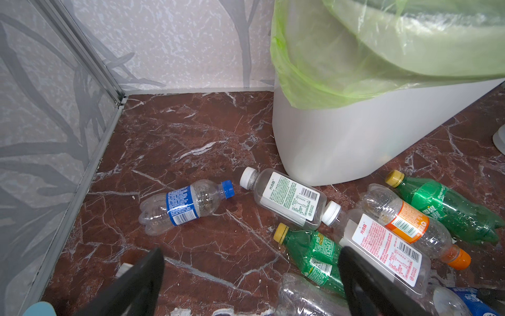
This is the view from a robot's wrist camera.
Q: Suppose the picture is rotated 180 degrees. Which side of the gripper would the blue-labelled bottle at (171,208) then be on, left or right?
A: right
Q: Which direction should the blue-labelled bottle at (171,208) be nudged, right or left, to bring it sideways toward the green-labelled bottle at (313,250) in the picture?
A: right
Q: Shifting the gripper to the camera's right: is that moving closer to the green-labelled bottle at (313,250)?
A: yes
